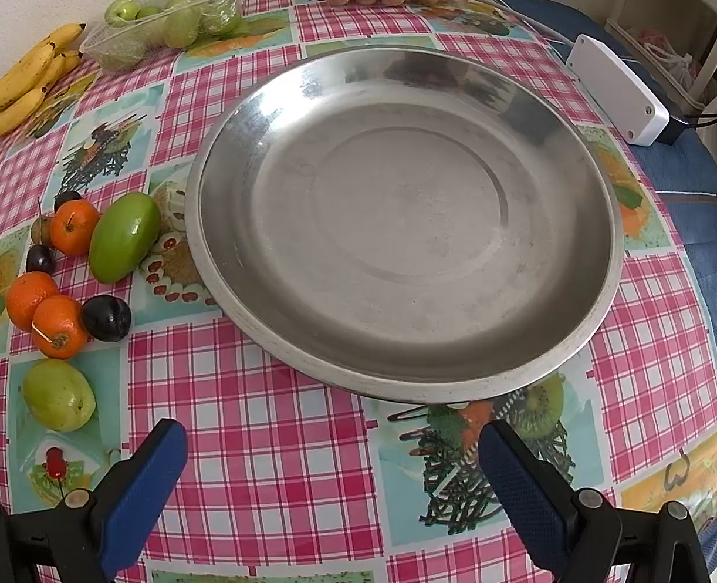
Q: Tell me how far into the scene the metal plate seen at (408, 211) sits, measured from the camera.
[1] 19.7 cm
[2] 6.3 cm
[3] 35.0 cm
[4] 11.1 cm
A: 1
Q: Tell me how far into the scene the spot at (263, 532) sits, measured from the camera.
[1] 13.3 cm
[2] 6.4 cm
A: 1
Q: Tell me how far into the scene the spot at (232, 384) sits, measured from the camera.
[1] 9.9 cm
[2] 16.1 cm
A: 2
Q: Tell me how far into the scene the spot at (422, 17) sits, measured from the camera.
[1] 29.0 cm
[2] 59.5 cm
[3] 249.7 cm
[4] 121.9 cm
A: 1
